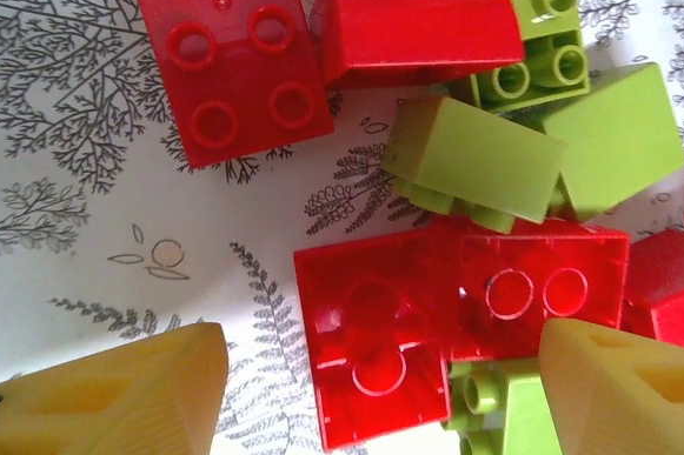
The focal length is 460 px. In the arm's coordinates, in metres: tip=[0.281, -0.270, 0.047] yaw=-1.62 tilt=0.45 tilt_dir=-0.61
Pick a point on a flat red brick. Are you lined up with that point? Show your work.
Flat red brick: at (371, 343)
Going straight down, the gripper lands at: (371, 320)
Gap right in the picture: about 0.000 m
Gap up in the picture: about -0.006 m
Picture right, in the arm's axes = (cos(yaw), sin(yaw)) = (cos(-1.62), sin(-1.62)) = (-0.049, -0.999)
Picture up, in the arm's axes = (-sin(yaw), cos(yaw)) = (0.999, -0.049)
Move = gap right * picture right + gap up * picture up = 0.000 * (-0.049, -0.999) + (-0.006) * (0.999, -0.049) = (-0.006, 0.000) m
New position = tip + move = (0.281, -0.270) + (-0.006, 0.000) = (0.275, -0.270) m
Distance to move = sqrt((-0.006)^2 + 0.000^2) = 0.006 m
Lined up (within 0.02 m)? 0.006 < 0.02, so yes
